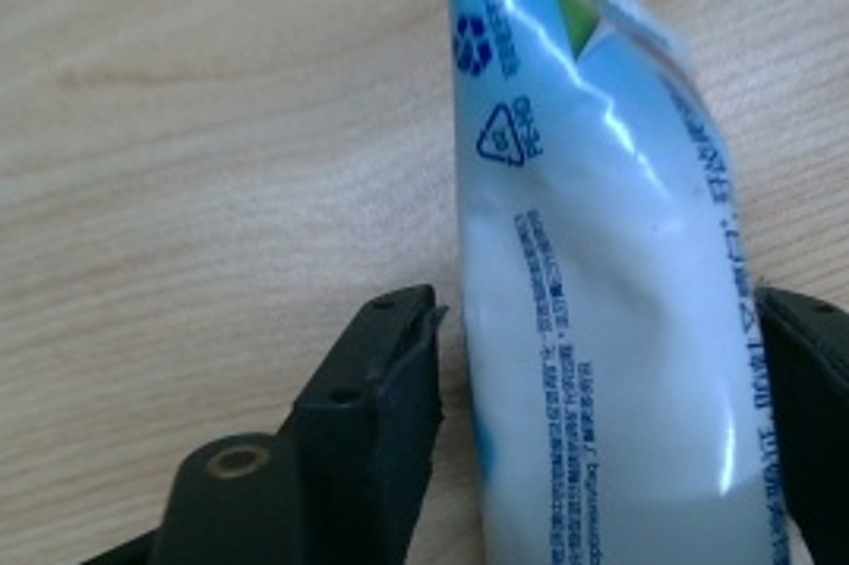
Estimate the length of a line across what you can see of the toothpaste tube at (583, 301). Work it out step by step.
Real size ≈ 3.1 cm
Endpoints: (465, 314), (748, 285)
Size in pixels = sqrt((748 - 465)^2 + (314 - 285)^2) = 284 px
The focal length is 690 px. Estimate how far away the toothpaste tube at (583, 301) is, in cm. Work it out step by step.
Distance from the camera = focal length * real size / size in pixels = 690 * 3.1 / 284 = 7.5 cm
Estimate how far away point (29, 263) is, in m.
0.124
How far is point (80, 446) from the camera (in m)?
0.118
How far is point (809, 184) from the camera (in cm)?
11.4
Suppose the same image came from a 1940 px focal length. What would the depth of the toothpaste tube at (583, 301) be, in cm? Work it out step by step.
Distance from the camera = focal length * real size / size in pixels = 1940 * 3.1 / 284 = 21.2 cm
